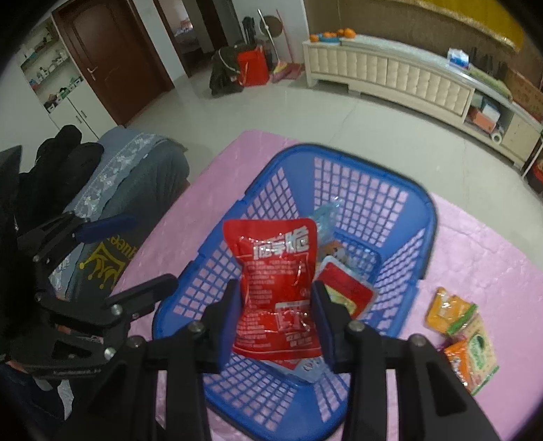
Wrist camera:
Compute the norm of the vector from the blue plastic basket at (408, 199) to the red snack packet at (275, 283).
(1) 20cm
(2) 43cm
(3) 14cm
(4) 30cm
3
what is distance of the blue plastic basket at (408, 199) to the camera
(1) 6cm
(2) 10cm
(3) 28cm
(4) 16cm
4
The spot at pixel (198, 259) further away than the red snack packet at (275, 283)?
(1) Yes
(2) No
1
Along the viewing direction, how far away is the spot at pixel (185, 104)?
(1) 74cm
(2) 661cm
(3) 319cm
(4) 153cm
4
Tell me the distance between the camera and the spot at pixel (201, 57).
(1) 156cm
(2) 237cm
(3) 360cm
2
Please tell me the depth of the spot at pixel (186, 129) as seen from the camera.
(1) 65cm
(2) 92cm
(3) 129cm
3
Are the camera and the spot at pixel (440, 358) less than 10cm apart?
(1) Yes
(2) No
1
